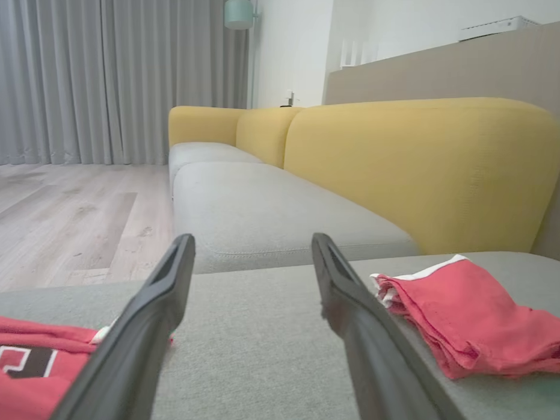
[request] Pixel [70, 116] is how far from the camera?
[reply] Approximately 2955mm
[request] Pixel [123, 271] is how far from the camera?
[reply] Approximately 1089mm
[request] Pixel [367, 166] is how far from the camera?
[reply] Approximately 1018mm
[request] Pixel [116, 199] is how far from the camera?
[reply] Approximately 1972mm
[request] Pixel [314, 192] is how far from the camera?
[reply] Approximately 1024mm
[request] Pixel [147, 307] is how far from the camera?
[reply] Approximately 64mm
